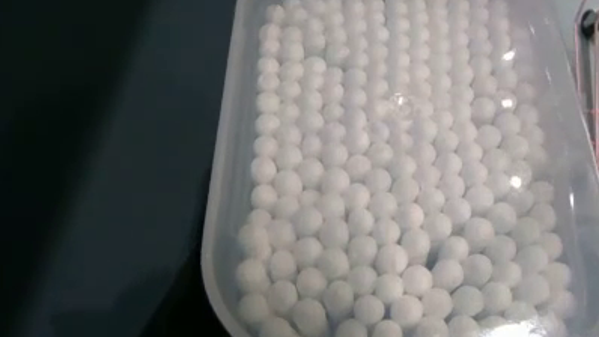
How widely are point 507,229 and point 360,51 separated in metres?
0.05

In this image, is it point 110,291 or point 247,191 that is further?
point 110,291

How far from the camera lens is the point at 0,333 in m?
0.15

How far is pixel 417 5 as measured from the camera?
0.403 feet

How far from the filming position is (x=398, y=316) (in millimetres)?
89

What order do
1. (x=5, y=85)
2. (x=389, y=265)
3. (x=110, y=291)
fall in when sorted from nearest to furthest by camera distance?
(x=389, y=265) → (x=110, y=291) → (x=5, y=85)

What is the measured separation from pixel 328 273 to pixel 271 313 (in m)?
0.01

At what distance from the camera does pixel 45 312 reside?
15.5 centimetres

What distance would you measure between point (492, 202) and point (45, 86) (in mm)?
172

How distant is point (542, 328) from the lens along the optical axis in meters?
0.08

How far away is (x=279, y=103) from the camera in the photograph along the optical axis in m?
0.11

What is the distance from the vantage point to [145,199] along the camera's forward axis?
174 mm

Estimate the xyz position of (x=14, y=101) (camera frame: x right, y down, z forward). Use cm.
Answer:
(-10.5, -2.4, 19.5)

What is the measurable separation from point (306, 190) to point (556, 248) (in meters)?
0.05

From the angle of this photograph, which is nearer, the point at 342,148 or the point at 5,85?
the point at 342,148

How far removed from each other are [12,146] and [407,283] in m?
0.15

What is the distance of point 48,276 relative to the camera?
16.1cm

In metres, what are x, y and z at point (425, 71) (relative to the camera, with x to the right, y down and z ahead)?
(0.029, -0.022, 0.114)

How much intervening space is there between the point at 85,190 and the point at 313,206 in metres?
0.11

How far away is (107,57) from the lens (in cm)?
20.3

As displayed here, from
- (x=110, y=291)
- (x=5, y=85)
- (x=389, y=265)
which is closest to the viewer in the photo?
(x=389, y=265)

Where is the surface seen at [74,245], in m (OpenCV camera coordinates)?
(-0.073, 0.026, 0.166)

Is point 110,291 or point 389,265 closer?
point 389,265
